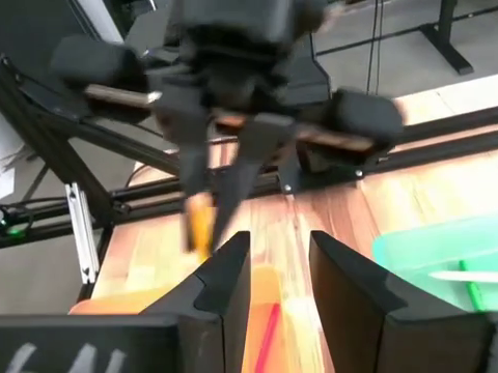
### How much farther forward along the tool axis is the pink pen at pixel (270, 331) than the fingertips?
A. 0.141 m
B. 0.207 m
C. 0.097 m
B. 0.207 m

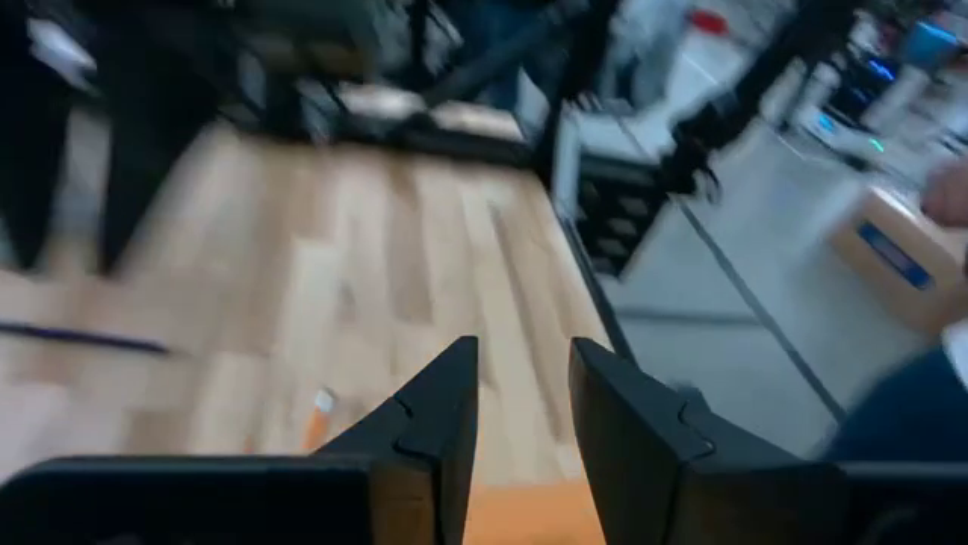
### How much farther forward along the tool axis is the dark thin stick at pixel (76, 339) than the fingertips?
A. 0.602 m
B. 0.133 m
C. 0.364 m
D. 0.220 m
D. 0.220 m

